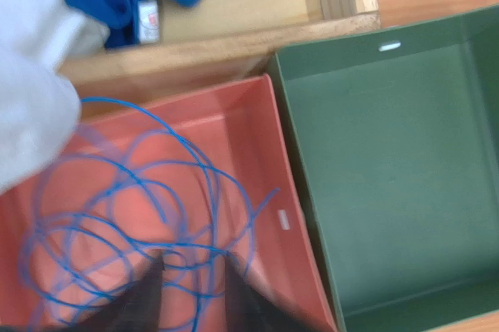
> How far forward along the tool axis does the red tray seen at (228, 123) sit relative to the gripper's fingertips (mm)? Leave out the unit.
158
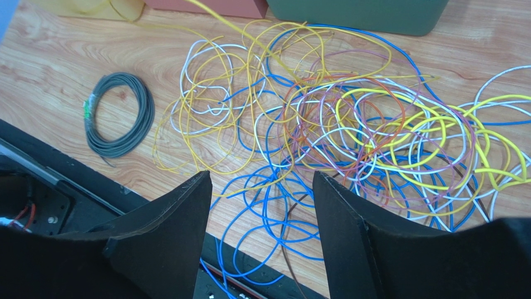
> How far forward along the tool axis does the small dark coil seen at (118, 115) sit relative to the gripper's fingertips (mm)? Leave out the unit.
199
